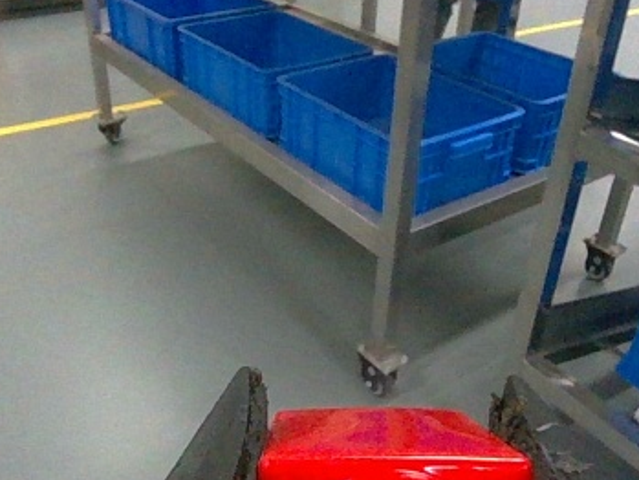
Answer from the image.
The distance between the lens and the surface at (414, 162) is 1.27 meters.
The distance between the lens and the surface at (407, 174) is 1.28 meters.
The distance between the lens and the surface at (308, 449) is 0.09 meters.
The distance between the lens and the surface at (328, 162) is 1.52 meters.
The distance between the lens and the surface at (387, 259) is 1.37 meters.
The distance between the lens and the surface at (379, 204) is 1.42 meters.
